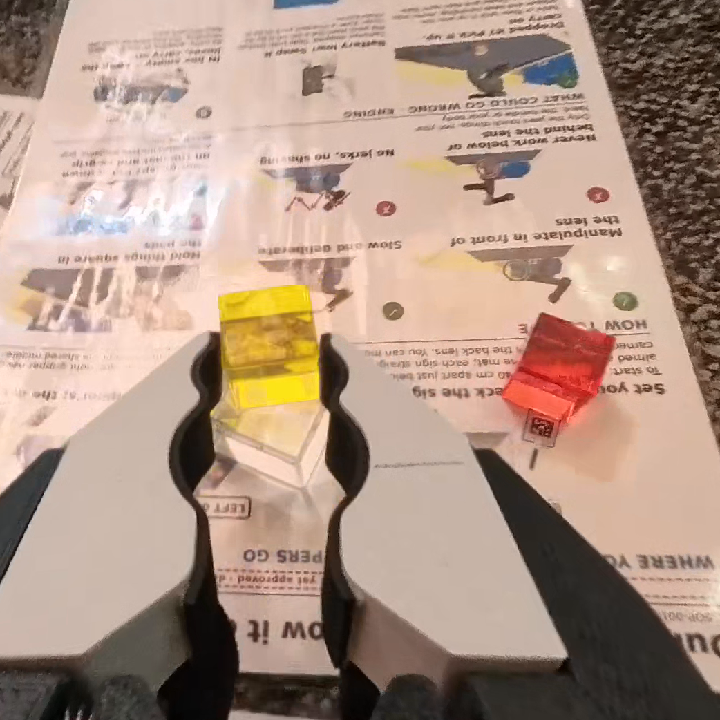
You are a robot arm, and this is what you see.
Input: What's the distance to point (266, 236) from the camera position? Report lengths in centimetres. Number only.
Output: 24.7
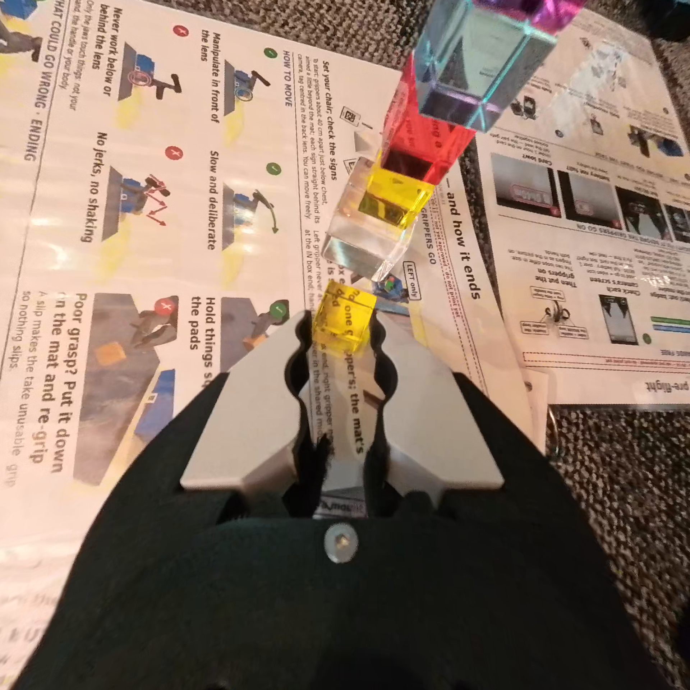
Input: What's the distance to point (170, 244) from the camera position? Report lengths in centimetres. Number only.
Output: 14.4
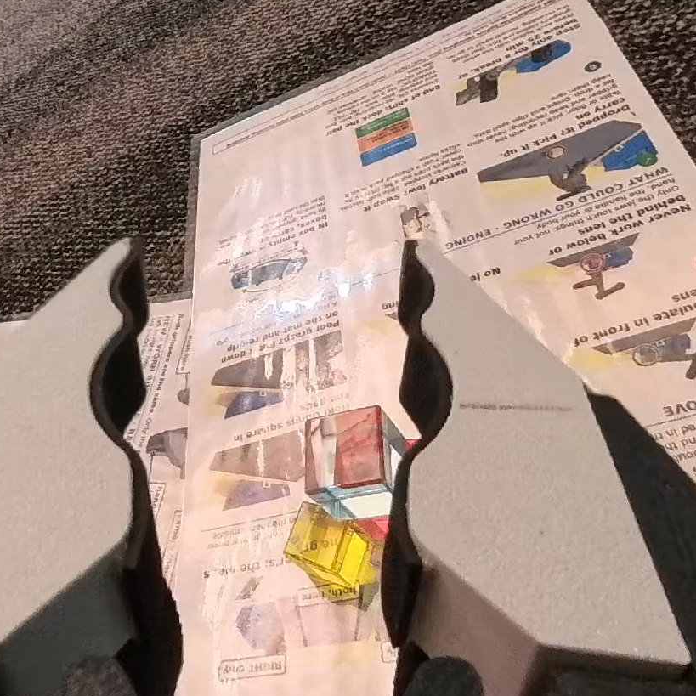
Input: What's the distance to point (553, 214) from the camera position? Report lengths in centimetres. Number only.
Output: 35.7
